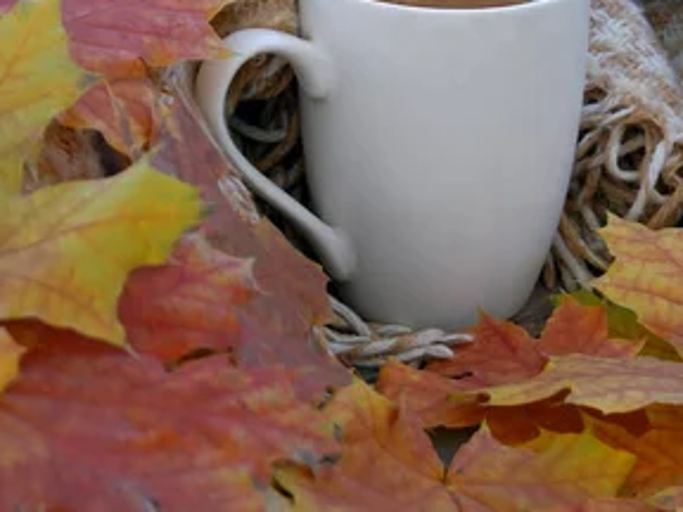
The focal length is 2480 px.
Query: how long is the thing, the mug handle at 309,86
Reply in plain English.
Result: I'd say 69 mm.
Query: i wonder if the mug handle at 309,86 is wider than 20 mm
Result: yes
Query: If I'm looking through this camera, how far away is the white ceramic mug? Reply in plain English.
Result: Roughly 636 mm from the viewpoint.
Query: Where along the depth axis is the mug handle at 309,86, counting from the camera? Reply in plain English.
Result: The mug handle at 309,86 sits about 650 mm away.
